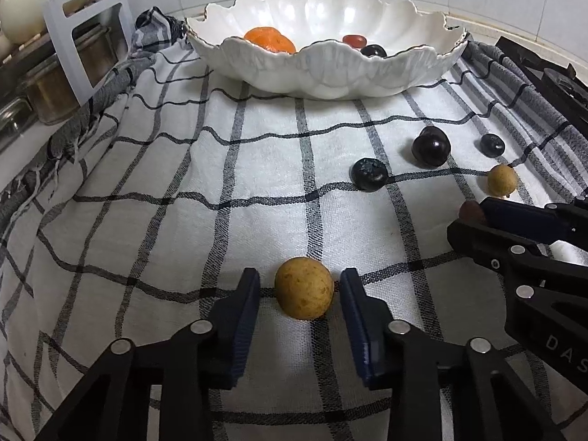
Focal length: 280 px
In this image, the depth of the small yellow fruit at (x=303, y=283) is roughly 0.107 m.
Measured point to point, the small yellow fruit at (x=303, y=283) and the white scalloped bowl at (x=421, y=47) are 0.157 m apart.
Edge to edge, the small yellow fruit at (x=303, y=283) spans 0.024 m.
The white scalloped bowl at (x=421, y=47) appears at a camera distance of 0.145 m.
